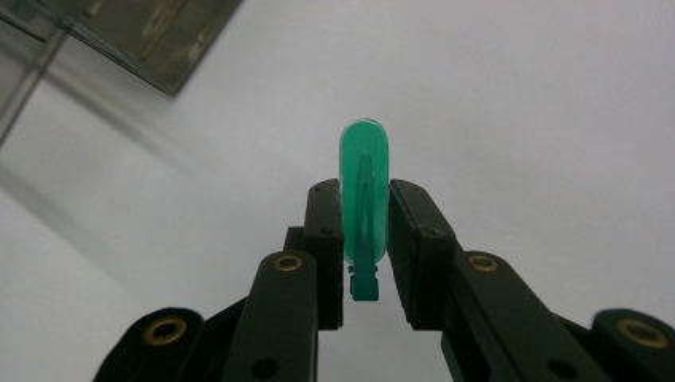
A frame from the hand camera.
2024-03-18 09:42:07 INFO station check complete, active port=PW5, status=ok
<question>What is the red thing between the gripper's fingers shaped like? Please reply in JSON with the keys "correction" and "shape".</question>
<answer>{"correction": "The thing between the fingers is green, not red.", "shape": "elongated with a rounded end"}</answer>
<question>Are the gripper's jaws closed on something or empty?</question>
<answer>The jaws are closed around a small green object with rounded ends.</answer>
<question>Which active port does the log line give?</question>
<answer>The active port in the log line is PW5.</answer>
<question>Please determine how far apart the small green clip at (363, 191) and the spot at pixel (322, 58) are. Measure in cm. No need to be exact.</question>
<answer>I get 13 cm.</answer>
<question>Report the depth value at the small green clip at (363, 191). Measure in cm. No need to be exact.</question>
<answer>Close to 9 cm.</answer>
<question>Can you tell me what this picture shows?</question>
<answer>A black two-fingered gripper holds a small green clip-like object above a plain pale surface, with part of a clear or greyish box-like object in the top left corner.</answer>
